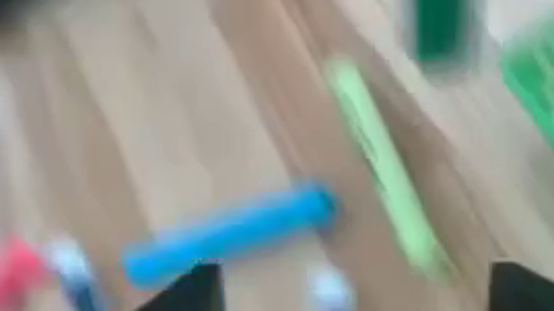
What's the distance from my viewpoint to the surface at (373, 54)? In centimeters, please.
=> About 37.5 cm
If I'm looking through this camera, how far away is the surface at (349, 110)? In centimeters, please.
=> About 34.9 cm
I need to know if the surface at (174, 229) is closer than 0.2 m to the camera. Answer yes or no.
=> No
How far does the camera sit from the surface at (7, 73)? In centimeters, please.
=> About 49.5 cm
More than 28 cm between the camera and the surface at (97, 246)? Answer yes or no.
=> Yes
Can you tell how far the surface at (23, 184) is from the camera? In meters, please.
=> About 0.443 m
